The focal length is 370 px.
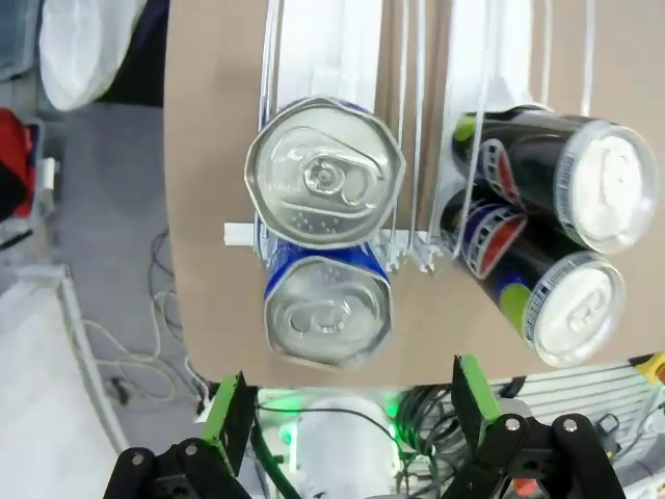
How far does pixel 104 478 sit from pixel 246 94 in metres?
1.975

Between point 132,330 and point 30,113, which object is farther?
point 132,330

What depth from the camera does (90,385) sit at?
1.377 meters

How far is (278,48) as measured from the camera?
218 millimetres

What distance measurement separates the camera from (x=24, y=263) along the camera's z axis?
117.9 cm

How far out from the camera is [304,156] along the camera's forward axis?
0.374 feet

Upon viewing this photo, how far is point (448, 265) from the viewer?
0.964 ft

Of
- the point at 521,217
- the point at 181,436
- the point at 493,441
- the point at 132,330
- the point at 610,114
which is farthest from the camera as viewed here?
the point at 181,436

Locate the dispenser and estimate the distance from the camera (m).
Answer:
[474, 62], 0.227 m

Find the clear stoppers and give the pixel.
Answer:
[393, 253]

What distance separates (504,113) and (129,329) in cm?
150.3

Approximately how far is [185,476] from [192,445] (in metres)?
0.010

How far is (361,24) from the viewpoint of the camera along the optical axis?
0.700ft

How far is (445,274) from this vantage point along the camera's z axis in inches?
11.72

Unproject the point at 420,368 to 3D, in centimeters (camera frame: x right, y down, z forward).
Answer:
(7.4, 9.2, 33.4)

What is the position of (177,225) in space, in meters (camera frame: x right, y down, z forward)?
(-0.122, -0.033, 0.263)

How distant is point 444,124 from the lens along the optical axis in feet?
0.799

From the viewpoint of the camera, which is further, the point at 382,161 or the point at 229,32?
the point at 229,32

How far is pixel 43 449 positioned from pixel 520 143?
1.682 m
